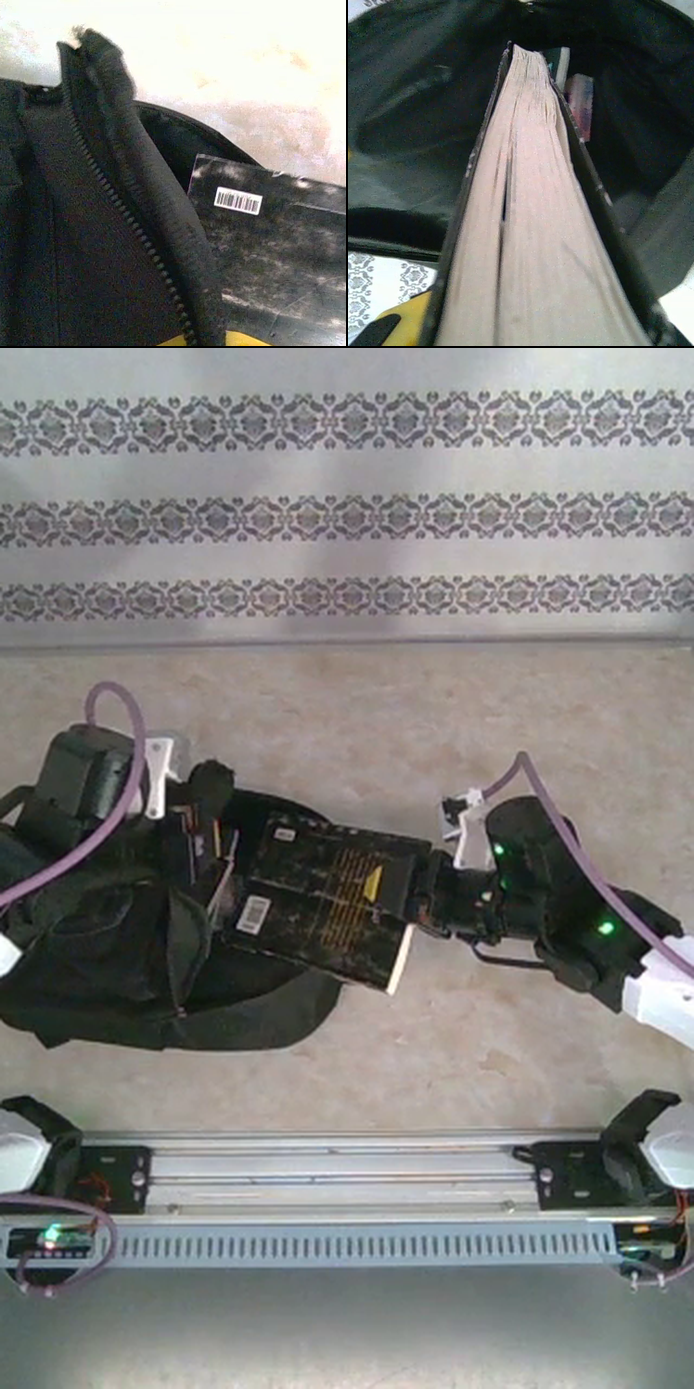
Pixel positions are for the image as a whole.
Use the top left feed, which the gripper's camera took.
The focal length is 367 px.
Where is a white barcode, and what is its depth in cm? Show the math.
Pixel: (237, 201)
Edge pixels: (216, 195), (260, 205)
Size in the image = √((260 − 216)² + (205 − 195)²) = 45 px
Real size ≈ 2.5 cm
Distance from the camera = focal length × real size / size in the image = 367 × 2.5 / 45 = 20.4 cm
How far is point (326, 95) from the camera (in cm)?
50.6
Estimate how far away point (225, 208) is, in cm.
20.2
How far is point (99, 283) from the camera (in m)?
0.271
